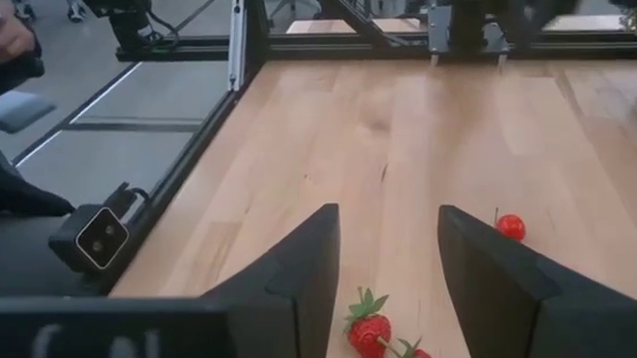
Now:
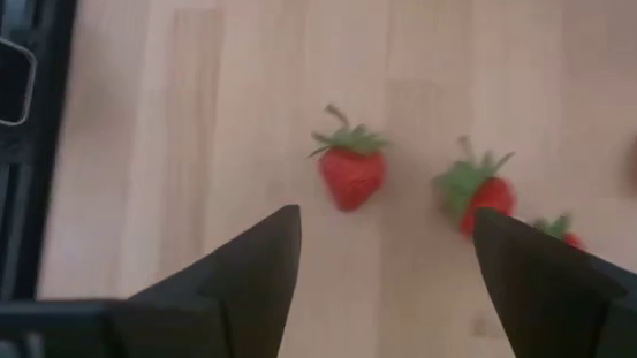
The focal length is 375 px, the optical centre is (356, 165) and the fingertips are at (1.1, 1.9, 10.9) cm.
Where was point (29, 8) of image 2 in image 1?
[136, 214]
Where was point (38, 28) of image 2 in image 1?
[136, 223]
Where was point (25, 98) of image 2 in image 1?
[113, 255]
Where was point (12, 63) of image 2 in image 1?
[118, 234]
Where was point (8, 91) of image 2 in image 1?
[109, 247]
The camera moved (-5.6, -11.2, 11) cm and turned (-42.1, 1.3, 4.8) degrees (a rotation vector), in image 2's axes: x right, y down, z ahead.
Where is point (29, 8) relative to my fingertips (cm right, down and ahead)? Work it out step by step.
Same point in image 1: (136, 214)
Lens distortion: small
Corrected for the turn = (136, 214) rotated by (42.1, -1.3, -4.8) degrees = (75, -70)
Shift in y = -70 - 8 = -78 px
Pixels from centre = -70 - 165 = -235 px
Depth = (focal length · move down - pixels from centre · move ahead) / shift = (375 · (-11.2) - (-235) · 11) / (-78) = (-4200 - (-2585)) / (-78) = -1615 / (-78) = 20.7 cm
Right of the camera ≈ -18.2 cm
Down from the camera ≈ -8.8 cm
From the fingertips = (right, down, depth) - fingertips = (-18.2, -8.8, 20.7) - (1.1, 1.9, 10.9) = (-19.3, -10.7, 9.8) cm
Is that point where the fingertips would close? no
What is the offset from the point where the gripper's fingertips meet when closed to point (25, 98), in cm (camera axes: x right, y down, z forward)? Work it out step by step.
Same point in image 1: (113, 255)
Lens distortion: small
Corrected for the turn = (113, 255) rotated by (42.1, -1.3, -4.8) degrees = (76, -15)
Shift in y = -15 - 98 = -113 px
Pixels from centre = -15 - 165 = -180 px
Depth = (focal length · move down - pixels from centre · move ahead) / shift = (375 · (-11.2) - (-180) · 11) / (-113) = (-4200 - (-1980)) / (-113) = -2220 / (-113) = 19.6 cm
Right of the camera ≈ -17.5 cm
Down from the camera ≈ -3.5 cm
From the fingertips = (right, down, depth) - fingertips = (-17.5, -3.5, 19.6) - (1.1, 1.9, 10.9) = (-18.6, -5.4, 8.7) cm
Is that point where the fingertips would close? no
